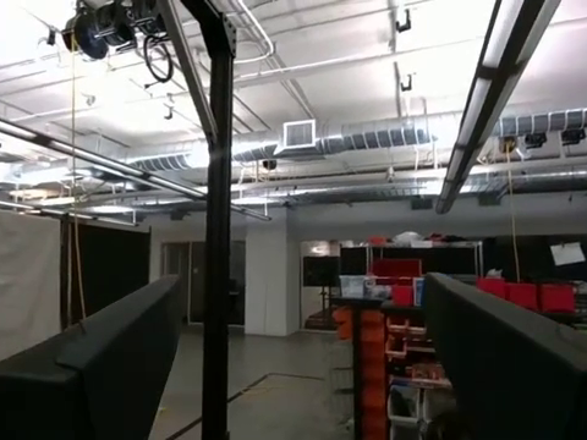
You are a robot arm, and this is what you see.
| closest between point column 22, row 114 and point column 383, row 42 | point column 383, row 42 |
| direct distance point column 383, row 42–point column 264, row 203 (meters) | 3.32 |
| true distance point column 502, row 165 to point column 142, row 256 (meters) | 4.49 |
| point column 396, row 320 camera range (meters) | 2.51 |
